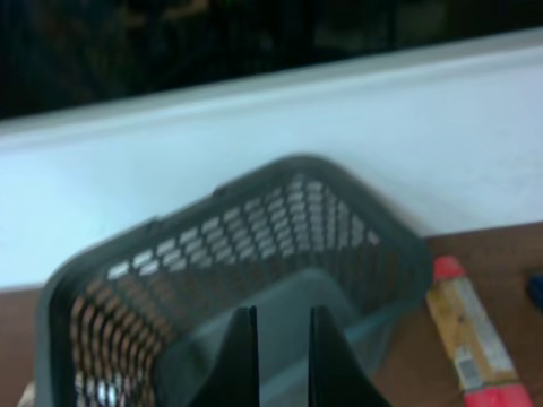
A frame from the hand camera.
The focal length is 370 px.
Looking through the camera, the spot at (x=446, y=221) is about 71.8 cm away.
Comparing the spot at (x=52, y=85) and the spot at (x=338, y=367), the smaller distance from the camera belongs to the spot at (x=338, y=367).
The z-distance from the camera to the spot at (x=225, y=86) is 57.4 cm.
